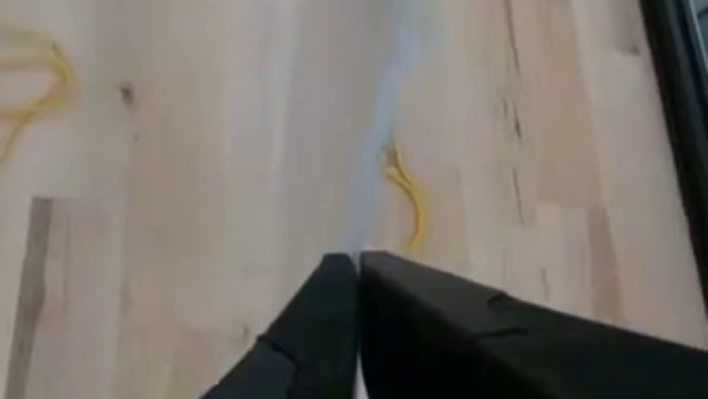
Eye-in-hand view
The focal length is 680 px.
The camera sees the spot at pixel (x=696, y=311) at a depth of 0.397 m.
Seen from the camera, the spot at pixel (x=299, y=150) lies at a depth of 0.353 m.
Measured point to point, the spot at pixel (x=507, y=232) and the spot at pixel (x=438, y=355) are 0.310 m apart.
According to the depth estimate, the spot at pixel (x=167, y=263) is 0.314 m from the camera.
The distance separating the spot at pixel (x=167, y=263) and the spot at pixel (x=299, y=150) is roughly 0.090 m.
